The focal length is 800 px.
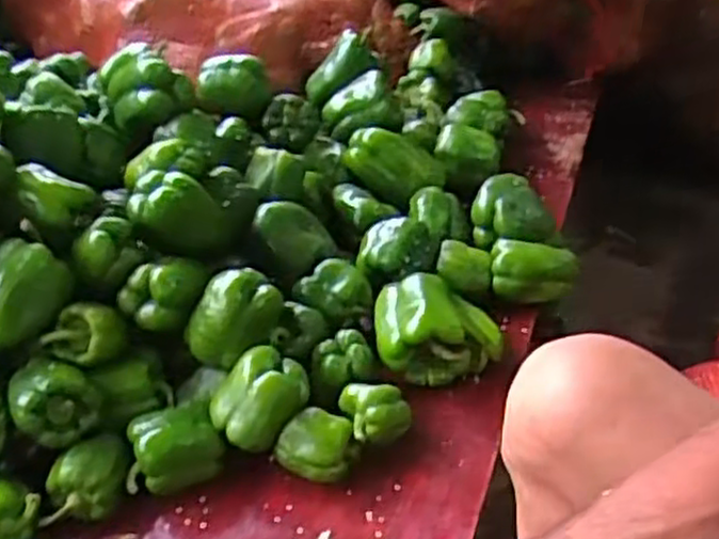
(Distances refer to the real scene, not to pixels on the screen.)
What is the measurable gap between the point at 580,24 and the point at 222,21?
0.558 metres

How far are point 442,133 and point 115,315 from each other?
0.529 meters

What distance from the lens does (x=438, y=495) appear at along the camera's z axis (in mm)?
663

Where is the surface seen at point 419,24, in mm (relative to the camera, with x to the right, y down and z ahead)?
(100, -406, 1348)

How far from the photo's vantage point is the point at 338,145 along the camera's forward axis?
1.033 metres

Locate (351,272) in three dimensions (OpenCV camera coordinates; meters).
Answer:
(-0.008, 0.004, 0.819)

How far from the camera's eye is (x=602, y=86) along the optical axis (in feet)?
4.466

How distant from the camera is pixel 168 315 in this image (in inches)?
28.51

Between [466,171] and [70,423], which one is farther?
[466,171]

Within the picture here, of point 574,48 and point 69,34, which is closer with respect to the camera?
point 69,34

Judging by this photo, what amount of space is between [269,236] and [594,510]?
50.9cm

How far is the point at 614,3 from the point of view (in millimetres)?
1277

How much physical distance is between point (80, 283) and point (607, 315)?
32.97 inches

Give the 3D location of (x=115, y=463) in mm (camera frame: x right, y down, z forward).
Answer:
(-202, 161, 663)

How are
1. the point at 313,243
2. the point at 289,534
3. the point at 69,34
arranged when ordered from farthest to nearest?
the point at 69,34
the point at 313,243
the point at 289,534

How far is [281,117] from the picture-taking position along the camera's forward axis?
101.4 cm

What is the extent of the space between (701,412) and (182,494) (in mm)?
430

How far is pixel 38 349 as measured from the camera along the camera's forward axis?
704mm

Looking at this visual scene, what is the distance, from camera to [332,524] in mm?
652

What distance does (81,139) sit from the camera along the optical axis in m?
0.831

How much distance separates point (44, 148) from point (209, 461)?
37.8 cm

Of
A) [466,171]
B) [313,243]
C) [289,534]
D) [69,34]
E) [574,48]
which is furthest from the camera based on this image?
[574,48]

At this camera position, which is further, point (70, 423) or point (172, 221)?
point (172, 221)
